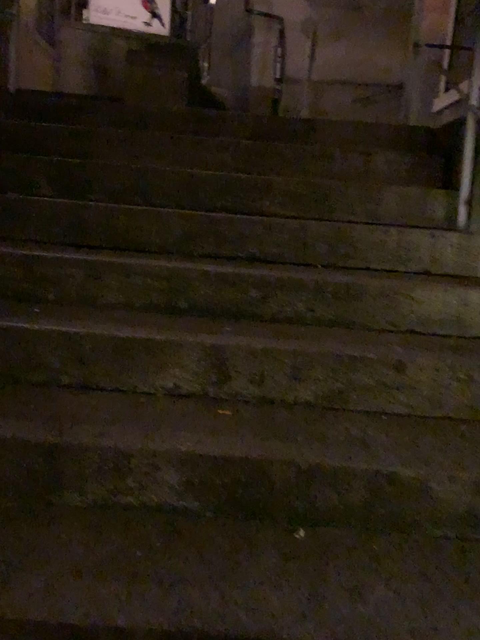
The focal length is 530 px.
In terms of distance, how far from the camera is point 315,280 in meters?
1.82

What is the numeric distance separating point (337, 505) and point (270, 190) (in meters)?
1.47

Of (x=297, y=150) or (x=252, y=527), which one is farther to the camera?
(x=297, y=150)

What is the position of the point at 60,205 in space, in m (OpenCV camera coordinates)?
(-0.72, -0.43, 2.13)

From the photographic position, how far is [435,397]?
1.47 meters

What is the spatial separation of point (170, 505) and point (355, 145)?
2.22m

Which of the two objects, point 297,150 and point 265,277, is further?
point 297,150

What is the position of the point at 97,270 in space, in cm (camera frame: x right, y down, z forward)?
(-47, -14, 175)

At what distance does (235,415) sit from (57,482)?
45 centimetres

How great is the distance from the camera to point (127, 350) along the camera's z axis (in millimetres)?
1465

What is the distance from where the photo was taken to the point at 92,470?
1.19m

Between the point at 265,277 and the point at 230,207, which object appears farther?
the point at 230,207

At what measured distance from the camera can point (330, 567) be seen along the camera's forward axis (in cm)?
107

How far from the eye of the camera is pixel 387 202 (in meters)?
2.34

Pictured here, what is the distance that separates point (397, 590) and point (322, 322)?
847mm

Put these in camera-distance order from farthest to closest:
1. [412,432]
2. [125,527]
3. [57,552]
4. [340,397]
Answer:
[340,397] > [412,432] > [125,527] > [57,552]

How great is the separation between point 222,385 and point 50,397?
0.46m

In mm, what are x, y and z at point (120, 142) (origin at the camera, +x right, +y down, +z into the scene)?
(-590, -844, 2625)

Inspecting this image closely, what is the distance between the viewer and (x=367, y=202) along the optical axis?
7.67 ft

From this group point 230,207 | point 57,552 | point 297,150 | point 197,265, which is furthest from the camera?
point 297,150

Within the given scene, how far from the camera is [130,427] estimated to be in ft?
4.10

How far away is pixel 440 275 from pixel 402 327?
0.35 metres

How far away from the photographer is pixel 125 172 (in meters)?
2.36
